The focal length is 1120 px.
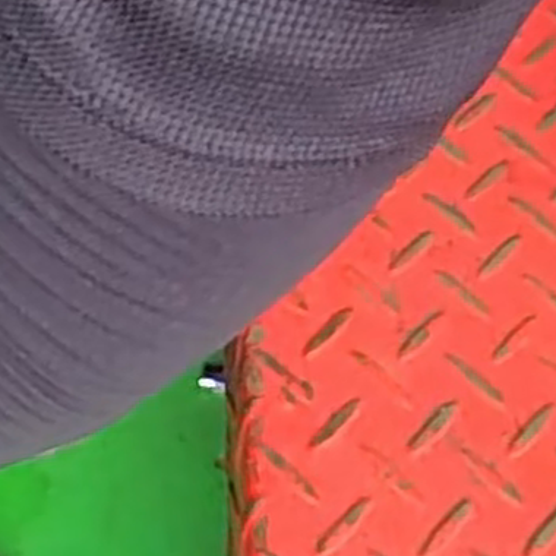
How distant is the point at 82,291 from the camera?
0.782 feet

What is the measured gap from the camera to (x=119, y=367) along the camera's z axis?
0.839ft

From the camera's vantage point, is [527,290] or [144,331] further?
[527,290]

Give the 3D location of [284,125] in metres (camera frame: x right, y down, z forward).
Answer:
(0.001, -0.029, 0.212)

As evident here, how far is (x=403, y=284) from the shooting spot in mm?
400

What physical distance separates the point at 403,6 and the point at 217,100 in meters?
0.037

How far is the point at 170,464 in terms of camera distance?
19.87 inches

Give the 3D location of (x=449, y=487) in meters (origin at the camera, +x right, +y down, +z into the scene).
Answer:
(0.055, 0.067, 0.358)

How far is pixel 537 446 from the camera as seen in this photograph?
373 millimetres

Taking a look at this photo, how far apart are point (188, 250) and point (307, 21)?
0.059m

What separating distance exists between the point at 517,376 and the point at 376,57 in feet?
0.669

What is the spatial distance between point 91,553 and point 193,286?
0.878ft

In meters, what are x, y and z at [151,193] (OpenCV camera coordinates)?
(-0.025, -0.017, 0.222)

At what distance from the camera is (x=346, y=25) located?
7.84 inches

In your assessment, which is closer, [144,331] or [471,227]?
[144,331]

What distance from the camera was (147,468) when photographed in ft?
1.648

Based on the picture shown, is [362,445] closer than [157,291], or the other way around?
[157,291]

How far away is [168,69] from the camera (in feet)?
0.665

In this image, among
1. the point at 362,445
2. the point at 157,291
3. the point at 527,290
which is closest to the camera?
the point at 157,291

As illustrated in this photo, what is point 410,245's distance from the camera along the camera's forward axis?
1.344 feet

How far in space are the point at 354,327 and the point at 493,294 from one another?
2.18 inches

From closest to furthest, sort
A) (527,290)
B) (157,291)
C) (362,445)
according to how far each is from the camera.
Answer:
1. (157,291)
2. (362,445)
3. (527,290)

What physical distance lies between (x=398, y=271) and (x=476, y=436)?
6.8cm
